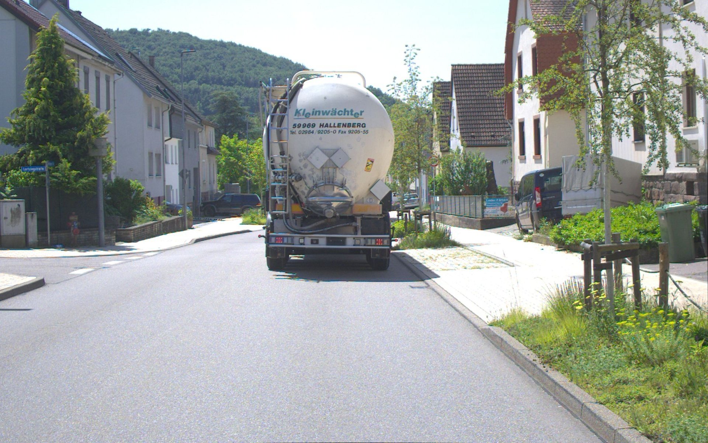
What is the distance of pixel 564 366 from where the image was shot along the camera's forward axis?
10.4 m

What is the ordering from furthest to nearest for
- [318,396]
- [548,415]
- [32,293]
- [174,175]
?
[174,175]
[32,293]
[318,396]
[548,415]

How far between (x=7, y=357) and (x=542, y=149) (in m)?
41.0

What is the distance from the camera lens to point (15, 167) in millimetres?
38390

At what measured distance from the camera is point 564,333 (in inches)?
458

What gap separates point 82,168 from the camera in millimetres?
37495

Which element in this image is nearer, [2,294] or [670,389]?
[670,389]

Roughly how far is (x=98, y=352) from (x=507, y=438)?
5860 millimetres

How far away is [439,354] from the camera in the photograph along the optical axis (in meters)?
12.4

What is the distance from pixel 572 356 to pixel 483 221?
39.1 metres

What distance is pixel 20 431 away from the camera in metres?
8.42

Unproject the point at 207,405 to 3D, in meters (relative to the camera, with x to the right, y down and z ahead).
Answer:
(-1.07, 1.39, 9.43)

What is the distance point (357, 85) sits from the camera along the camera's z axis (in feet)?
77.3

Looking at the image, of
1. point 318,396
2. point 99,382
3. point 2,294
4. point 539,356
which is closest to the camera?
point 318,396

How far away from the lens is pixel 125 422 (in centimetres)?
870

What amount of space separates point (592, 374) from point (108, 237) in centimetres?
3010

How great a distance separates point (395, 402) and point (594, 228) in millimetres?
19786

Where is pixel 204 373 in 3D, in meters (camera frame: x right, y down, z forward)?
(-1.30, 1.38, 11.16)

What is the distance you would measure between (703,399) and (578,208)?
24.3 metres

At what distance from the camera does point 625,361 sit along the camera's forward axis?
997 cm

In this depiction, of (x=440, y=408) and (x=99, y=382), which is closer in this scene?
(x=440, y=408)

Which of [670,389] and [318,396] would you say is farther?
[318,396]

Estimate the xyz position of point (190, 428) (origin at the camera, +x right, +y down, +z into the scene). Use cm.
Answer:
(-109, 142, 857)
